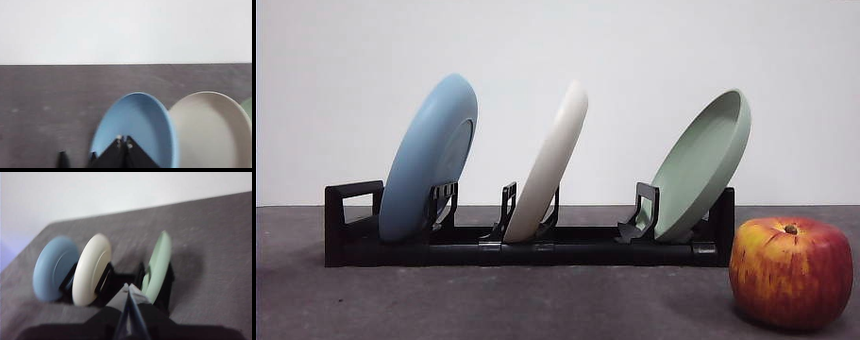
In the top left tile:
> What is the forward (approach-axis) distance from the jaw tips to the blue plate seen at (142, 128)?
Approximately 29.3 centimeters.
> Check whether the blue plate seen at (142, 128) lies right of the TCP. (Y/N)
Y
